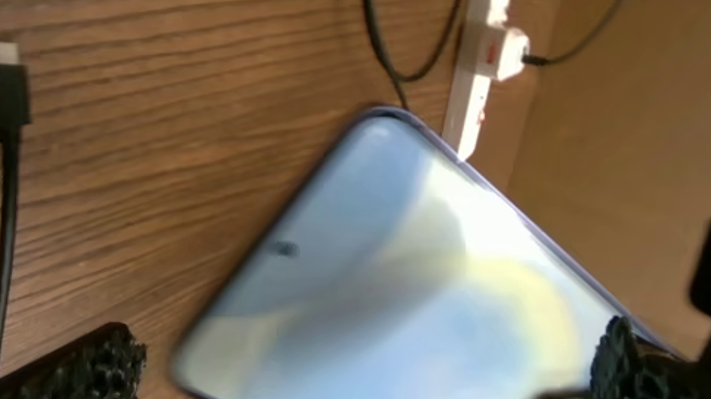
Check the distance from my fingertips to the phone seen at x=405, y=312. 0.6 inches.
